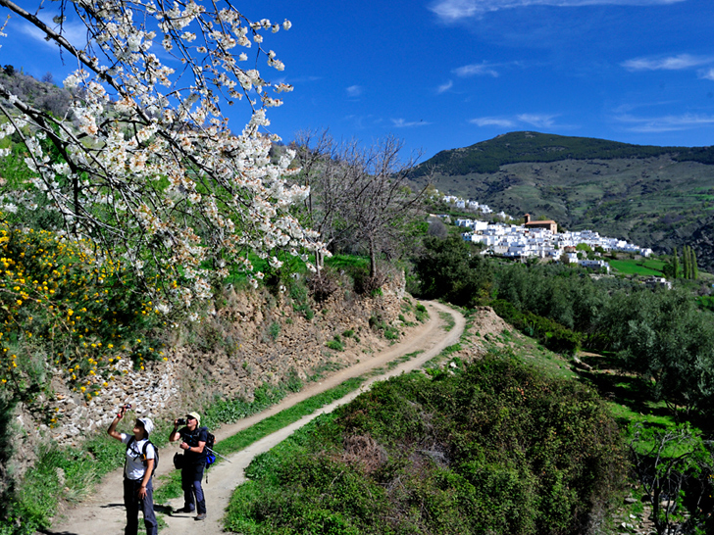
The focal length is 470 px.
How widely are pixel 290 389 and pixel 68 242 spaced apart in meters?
7.45

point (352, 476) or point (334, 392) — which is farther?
point (334, 392)

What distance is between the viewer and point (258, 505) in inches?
282

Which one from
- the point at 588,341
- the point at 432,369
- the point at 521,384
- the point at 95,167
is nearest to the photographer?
the point at 95,167

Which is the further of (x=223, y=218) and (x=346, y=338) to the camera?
(x=346, y=338)

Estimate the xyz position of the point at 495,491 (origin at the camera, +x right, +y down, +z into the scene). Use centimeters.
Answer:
(288, 465, 944)

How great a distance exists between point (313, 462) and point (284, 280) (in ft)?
26.2

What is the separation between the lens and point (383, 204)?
1996 centimetres

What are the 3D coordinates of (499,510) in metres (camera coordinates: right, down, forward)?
(2.86, 4.87, 9.08)

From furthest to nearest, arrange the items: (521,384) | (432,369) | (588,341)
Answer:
1. (588,341)
2. (432,369)
3. (521,384)

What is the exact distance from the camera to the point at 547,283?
1777 inches

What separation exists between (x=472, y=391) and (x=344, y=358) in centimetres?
542

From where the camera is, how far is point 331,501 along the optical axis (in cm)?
749

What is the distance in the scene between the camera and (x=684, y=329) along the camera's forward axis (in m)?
27.6

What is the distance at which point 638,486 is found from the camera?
48.3ft

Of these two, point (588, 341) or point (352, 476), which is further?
point (588, 341)

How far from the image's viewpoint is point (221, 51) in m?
4.64

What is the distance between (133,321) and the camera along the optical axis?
9.69 m

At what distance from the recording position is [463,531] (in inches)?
326

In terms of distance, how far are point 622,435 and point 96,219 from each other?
14765mm

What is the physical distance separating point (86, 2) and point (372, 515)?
761 cm

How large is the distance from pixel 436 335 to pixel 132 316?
14.1m

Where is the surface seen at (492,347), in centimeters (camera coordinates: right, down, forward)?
(643, 378, 2167)
